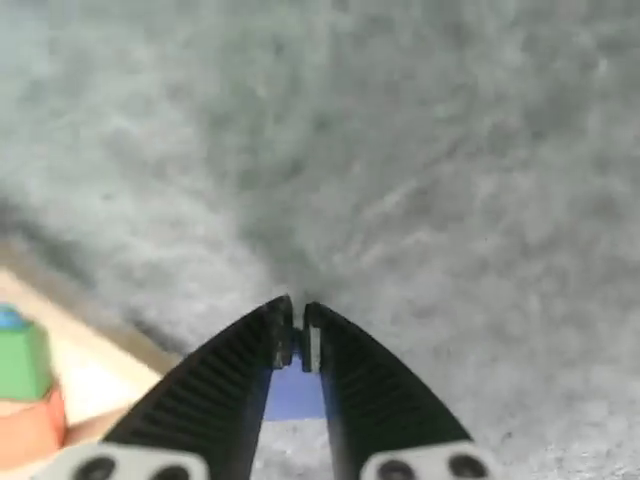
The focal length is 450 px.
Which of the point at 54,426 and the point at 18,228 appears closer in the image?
the point at 18,228

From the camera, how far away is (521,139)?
0.096 metres

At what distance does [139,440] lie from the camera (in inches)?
3.06

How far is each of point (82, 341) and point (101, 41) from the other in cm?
8.4

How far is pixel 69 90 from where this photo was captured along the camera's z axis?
91 mm

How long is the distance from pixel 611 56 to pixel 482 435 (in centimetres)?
14.6

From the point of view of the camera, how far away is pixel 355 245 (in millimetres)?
117

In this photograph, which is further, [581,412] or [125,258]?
[581,412]

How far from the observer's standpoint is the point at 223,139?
0.098 metres

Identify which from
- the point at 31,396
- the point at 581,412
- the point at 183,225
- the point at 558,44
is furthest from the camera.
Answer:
the point at 581,412

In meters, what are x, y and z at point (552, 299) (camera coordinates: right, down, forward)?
(0.067, 0.018, 0.128)

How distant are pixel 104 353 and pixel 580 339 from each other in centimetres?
14.3

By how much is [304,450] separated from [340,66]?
16.1 centimetres

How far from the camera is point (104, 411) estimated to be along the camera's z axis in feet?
0.547

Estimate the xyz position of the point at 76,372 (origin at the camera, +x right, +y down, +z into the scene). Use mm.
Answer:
(-79, 46, 151)

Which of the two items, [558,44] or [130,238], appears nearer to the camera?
[558,44]

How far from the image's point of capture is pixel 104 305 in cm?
13.0

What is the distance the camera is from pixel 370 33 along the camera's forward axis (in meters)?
0.083

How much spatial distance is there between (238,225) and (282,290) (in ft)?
0.084

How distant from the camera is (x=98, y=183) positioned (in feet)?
0.347

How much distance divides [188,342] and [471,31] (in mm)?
117

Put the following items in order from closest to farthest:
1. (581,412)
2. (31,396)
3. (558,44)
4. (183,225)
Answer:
1. (558,44)
2. (183,225)
3. (31,396)
4. (581,412)

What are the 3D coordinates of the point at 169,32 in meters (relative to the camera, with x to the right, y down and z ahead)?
(-0.026, -0.037, 0.083)
